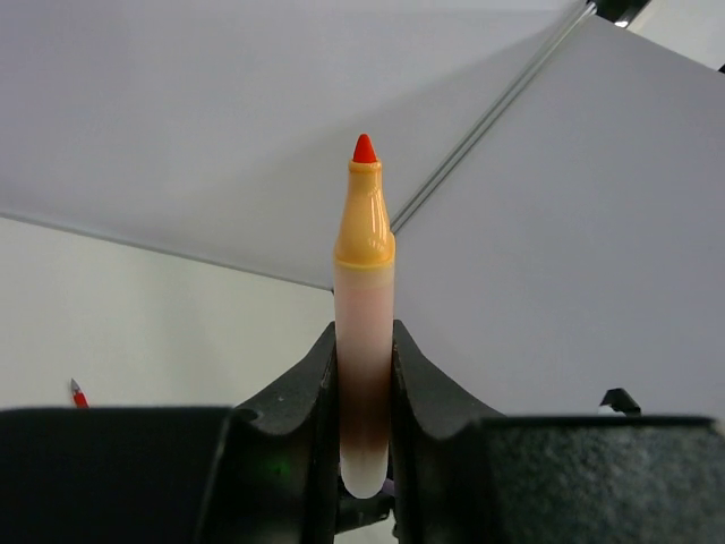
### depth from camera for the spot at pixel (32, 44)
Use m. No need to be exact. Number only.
0.57

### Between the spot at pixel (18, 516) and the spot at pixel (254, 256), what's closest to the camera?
spot at pixel (18, 516)

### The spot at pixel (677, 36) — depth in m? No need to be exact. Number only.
1.33

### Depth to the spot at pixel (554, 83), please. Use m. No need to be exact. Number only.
1.01

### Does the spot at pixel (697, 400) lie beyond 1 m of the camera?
no

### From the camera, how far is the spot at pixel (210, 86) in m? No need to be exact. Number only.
0.72

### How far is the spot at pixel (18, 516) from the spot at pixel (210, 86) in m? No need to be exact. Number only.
0.79

